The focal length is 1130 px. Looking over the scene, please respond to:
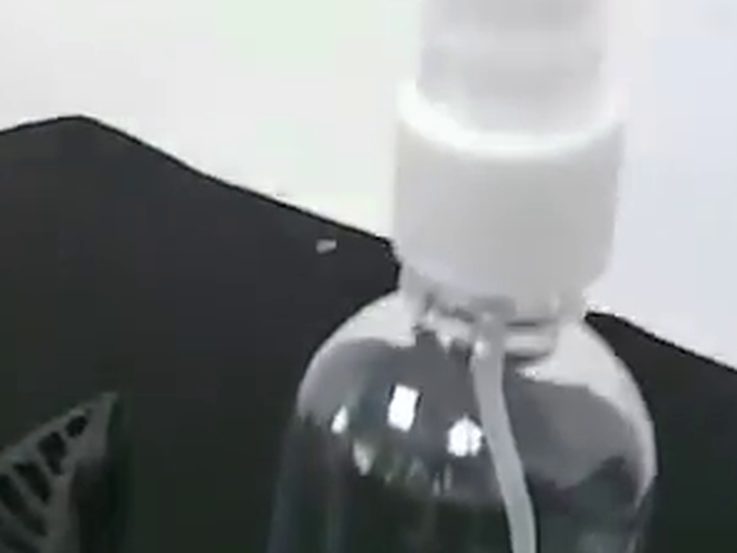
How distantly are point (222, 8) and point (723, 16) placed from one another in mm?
208

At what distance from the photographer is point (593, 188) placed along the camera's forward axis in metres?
0.108

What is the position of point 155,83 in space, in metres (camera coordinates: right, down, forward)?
(-0.099, -0.090, 0.516)

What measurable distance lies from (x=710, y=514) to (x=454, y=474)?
0.209 m

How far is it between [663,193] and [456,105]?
312 mm

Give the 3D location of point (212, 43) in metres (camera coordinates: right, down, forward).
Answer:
(-0.068, -0.103, 0.489)

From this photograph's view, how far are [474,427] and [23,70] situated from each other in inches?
19.89

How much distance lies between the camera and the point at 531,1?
9.8cm

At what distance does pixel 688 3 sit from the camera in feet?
1.233

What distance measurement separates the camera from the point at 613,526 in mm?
119

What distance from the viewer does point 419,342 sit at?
116 millimetres

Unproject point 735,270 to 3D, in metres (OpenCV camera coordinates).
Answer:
(0.122, -0.003, 0.395)

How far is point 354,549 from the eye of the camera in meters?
0.118

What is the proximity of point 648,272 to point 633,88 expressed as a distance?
65mm

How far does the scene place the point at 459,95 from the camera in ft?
0.339

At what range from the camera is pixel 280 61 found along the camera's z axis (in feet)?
1.550

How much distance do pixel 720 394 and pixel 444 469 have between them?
10.72 inches

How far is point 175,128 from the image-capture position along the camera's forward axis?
0.517 meters
